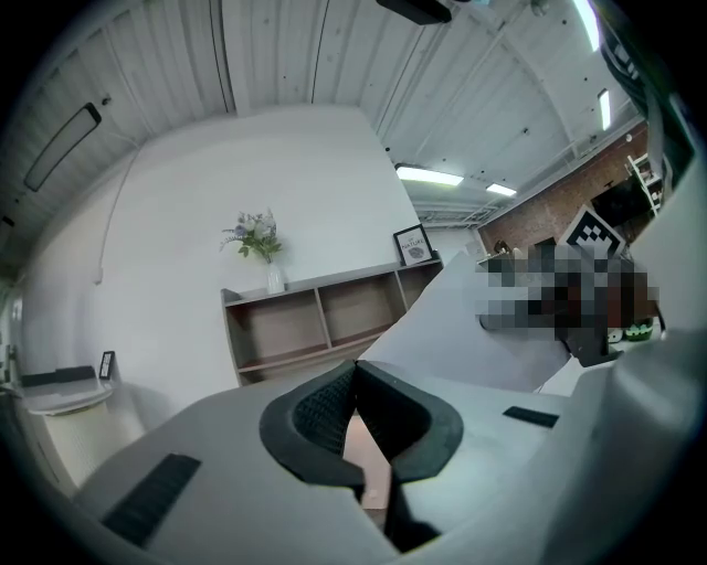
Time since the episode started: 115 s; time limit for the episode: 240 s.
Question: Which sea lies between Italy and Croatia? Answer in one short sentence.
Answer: The Adriatic Sea lies between Italy and Croatia.

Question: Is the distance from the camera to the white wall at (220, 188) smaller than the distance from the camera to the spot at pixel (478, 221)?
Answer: Yes.

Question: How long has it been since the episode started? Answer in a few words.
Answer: 115 s

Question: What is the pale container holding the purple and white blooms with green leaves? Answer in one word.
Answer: Vase

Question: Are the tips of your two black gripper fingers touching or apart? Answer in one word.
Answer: Touching

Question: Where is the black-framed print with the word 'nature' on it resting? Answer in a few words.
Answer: On top of the shelf unit

